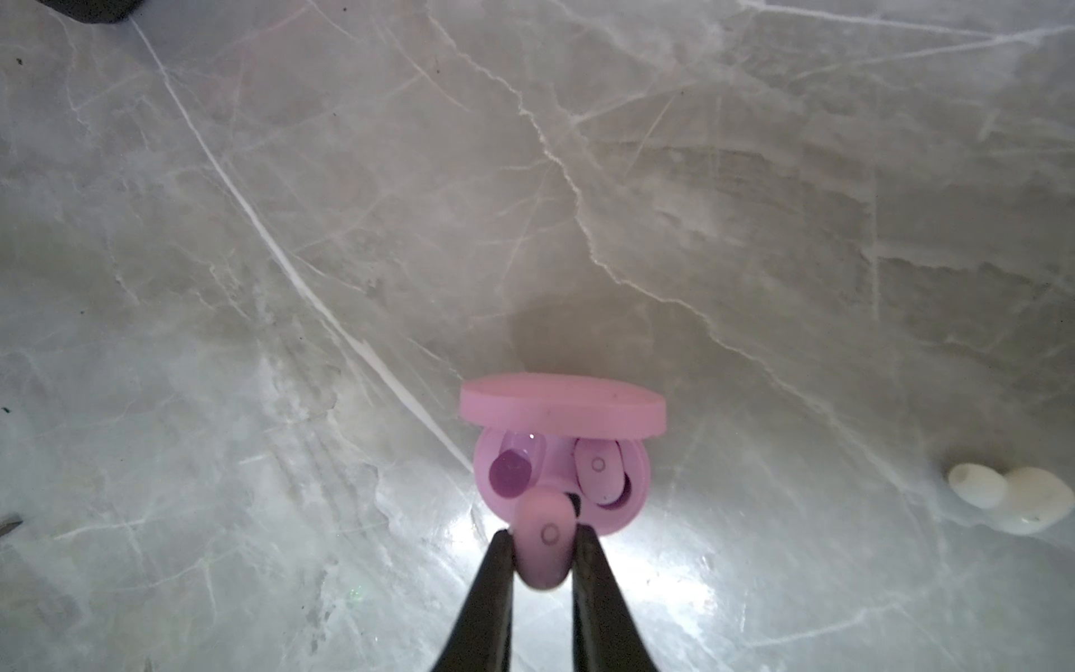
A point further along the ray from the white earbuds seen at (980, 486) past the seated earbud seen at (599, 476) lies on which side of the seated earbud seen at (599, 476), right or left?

left

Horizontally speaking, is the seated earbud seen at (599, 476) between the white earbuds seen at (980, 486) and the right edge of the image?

no

